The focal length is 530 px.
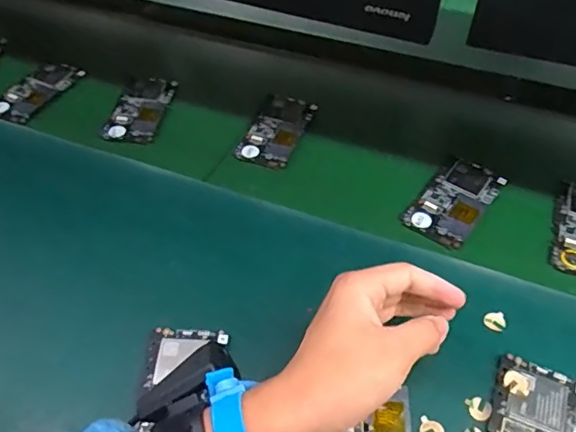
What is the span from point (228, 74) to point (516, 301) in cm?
71.0

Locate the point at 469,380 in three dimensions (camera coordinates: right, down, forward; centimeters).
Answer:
(14.6, 13.2, 42.4)

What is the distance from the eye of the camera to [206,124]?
664mm

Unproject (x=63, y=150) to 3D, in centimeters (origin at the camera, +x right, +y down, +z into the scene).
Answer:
(-23.2, -6.8, 54.5)

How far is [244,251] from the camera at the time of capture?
51.6 centimetres

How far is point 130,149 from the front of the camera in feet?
2.039

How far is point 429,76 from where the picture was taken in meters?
0.745

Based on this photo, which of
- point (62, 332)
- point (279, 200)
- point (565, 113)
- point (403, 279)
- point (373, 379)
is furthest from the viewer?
point (565, 113)

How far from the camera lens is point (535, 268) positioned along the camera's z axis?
1.653ft

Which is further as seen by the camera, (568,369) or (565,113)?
(565,113)

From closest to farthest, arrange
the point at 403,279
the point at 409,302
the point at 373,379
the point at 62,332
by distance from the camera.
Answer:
the point at 373,379
the point at 403,279
the point at 409,302
the point at 62,332

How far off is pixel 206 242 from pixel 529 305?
30.2 cm

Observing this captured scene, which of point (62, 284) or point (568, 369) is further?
point (62, 284)

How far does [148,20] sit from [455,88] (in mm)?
473

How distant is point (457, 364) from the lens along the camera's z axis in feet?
1.412

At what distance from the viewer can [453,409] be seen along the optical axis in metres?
0.410

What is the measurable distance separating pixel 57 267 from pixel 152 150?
178mm

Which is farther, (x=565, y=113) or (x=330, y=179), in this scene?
(x=565, y=113)

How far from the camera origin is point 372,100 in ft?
2.436

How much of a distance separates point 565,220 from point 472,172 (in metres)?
0.104

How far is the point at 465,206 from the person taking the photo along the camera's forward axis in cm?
54.9

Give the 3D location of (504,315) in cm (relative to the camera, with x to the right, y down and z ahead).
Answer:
(18.8, 8.6, 45.9)

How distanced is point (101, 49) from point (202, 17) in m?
0.165
